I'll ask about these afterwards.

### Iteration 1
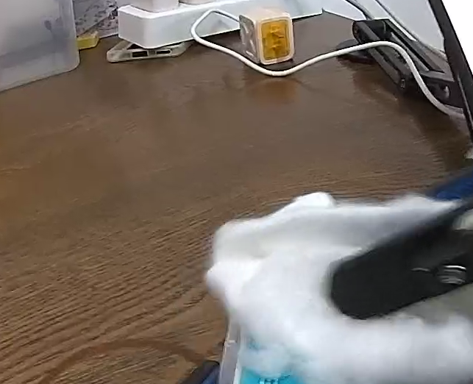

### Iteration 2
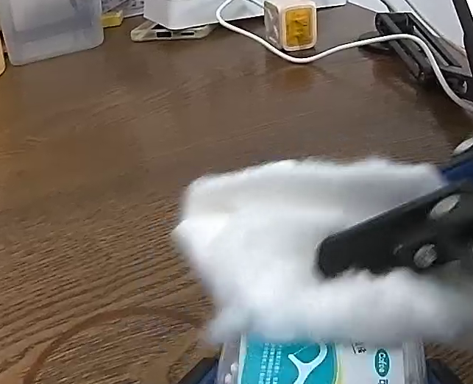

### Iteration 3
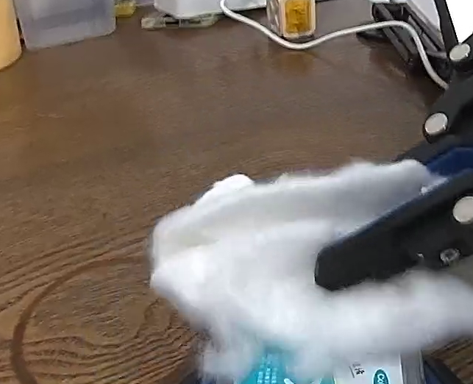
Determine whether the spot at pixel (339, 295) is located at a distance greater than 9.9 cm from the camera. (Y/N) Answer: Y
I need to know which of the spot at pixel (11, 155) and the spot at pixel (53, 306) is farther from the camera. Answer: the spot at pixel (11, 155)
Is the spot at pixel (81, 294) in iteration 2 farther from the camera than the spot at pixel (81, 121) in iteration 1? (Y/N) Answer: N
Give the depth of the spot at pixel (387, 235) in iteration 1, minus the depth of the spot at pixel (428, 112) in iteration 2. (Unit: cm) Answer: -19.8 cm
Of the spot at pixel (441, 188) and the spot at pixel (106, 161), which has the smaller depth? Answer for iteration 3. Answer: the spot at pixel (441, 188)
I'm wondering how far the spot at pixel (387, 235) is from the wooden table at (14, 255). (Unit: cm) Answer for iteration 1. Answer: 18.5 cm
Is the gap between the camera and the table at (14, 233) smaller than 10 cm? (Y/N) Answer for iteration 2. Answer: N
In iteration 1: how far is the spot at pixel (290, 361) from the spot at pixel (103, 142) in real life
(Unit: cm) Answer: 24.9 cm
